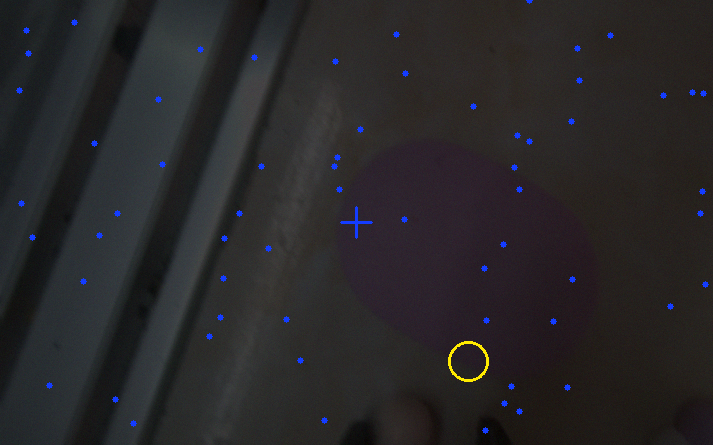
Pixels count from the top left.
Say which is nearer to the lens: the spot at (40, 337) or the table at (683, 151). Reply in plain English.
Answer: The spot at (40, 337) and the table at (683, 151) differ in depth, and the closer of them is the table at (683, 151).
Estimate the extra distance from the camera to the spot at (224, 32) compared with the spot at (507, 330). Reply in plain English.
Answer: The additional distance from the camera to the spot at (224, 32), beyond the spot at (507, 330), is 41 millimeters.
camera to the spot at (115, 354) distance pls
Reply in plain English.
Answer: Relative to the camera, the spot at (115, 354) sits at a depth of 110 millimeters.
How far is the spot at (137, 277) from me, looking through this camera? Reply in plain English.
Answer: The distance from the camera to the spot at (137, 277) is 111 millimeters.
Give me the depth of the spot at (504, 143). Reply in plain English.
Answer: The photo places the spot at (504, 143) at a depth of 98 millimeters.
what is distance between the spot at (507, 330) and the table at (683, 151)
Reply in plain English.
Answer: The actual distance between the spot at (507, 330) and the table at (683, 151) is close to 78 millimeters.
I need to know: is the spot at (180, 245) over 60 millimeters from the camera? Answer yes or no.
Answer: Yes.
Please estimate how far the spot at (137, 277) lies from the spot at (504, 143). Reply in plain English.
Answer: Straight-line distance, the spot at (137, 277) to the spot at (504, 143): 108 millimeters.
